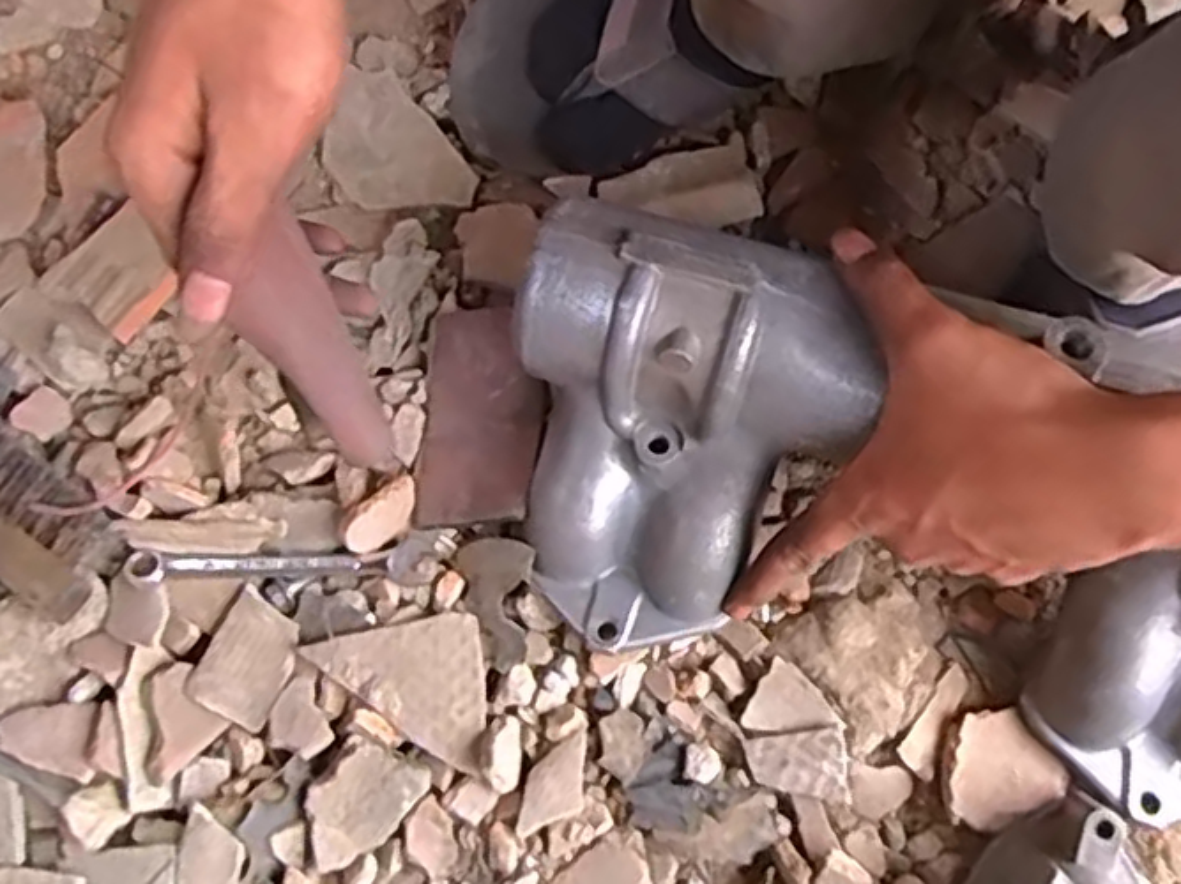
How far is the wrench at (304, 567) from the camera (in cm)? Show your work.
Edges: (123, 571), (455, 548)
Actual size across the view ≈ 14.2 cm
Size in the image = √((455 − 123)² + (571 − 548)²) = 333 px
Focal length ≈ 990 px
Distance = focal length × actual size / size in the image = 990 × 14.2 / 333 = 42.2 cm
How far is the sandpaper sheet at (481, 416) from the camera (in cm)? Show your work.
Edges: (498, 306), (470, 525)
Actual size across the view ≈ 9.8 cm
Size in the image = √((498 − 470)² + (525 − 306)²) = 221 px
Distance = focal length × actual size / size in the image = 990 × 9.8 / 221 = 43.9 cm
